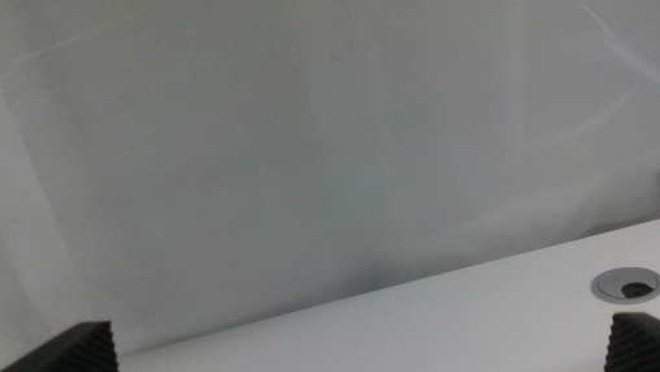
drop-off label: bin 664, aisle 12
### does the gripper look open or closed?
open

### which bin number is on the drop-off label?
the label says bin 664.

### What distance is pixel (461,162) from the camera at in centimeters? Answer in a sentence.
It's 60.5 cm away.

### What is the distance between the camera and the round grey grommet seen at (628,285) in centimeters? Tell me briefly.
Roughly 49.9 cm.

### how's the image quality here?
dim, soft and a bit grainy

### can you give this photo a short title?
white desk beside a grey backdrop

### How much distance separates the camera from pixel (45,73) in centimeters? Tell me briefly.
About 53.7 cm from the camera.

